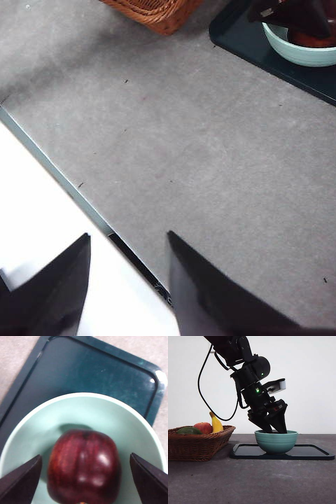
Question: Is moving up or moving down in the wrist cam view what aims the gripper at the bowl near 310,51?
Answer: Up

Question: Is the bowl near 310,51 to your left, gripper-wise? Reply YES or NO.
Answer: NO

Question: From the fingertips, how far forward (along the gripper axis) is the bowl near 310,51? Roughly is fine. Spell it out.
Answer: Twenty-one centimetres

